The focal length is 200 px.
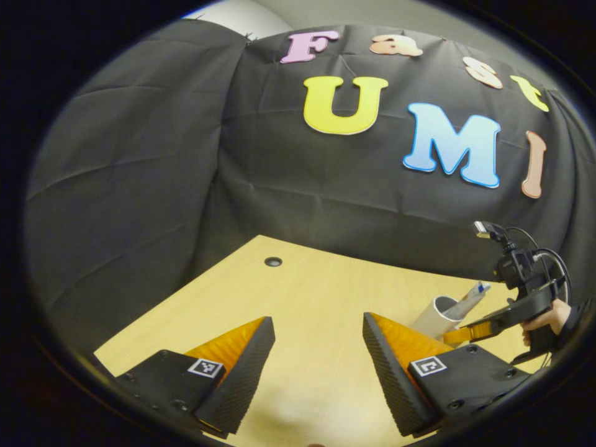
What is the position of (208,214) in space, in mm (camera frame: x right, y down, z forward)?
(-457, -53, 934)

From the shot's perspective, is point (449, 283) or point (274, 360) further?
point (449, 283)

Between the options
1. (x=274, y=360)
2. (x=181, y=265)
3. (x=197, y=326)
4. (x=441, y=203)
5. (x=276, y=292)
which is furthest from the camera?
(x=181, y=265)

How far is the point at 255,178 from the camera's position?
856mm

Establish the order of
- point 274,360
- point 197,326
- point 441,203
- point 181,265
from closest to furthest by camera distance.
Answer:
point 274,360
point 197,326
point 441,203
point 181,265

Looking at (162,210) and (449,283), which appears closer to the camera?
(449,283)

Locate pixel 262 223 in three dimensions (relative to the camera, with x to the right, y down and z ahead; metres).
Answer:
(-0.164, 0.002, 0.906)

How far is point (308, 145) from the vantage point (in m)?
0.741

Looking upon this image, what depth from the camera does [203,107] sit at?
2.215ft

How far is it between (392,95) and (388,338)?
34.90 inches

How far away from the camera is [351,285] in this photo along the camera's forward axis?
1.725 feet

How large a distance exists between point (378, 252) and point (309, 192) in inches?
15.75

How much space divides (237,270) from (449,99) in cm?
108.3

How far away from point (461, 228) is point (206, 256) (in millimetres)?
1204

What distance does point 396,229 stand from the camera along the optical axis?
699mm

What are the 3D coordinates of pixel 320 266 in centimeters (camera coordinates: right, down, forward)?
(7.0, 15.7, 62.2)

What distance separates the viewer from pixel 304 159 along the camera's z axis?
0.762m

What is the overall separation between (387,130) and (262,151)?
21.00 inches

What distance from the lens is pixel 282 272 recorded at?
561 mm

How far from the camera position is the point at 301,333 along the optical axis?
1.110 feet

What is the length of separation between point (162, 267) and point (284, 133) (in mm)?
829

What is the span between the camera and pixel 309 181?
78.0 centimetres

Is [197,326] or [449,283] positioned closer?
[197,326]
